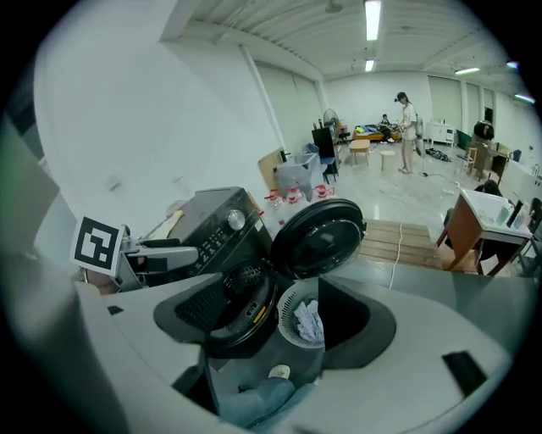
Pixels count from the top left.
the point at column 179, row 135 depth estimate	0.83 m.
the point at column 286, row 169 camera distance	1.65 m.
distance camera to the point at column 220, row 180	1.20 m.
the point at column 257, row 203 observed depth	1.63 m.
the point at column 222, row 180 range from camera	1.22 m.
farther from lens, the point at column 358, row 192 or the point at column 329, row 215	The point at column 358, row 192.
